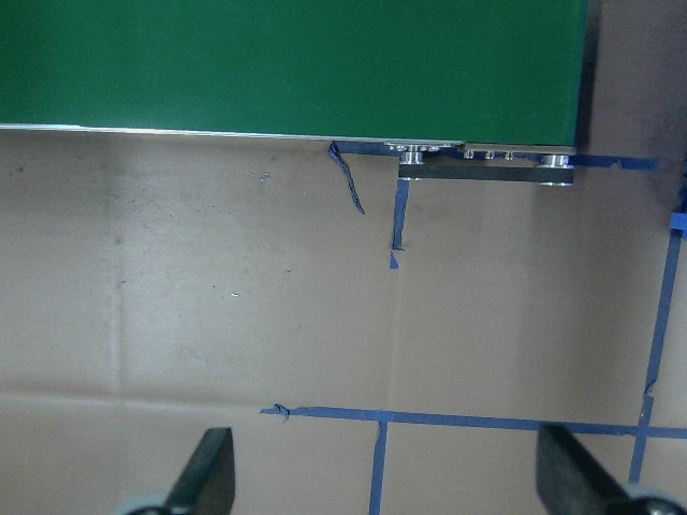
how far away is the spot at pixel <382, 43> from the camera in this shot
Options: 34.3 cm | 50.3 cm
34.3 cm
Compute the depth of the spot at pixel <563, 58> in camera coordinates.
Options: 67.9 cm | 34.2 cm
34.2 cm
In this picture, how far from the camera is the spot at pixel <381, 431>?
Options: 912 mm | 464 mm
464 mm
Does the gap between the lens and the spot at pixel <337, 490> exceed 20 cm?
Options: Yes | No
Yes
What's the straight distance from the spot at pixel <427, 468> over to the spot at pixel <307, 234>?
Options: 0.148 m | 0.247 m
0.247 m
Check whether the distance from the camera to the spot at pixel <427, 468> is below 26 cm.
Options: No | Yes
No
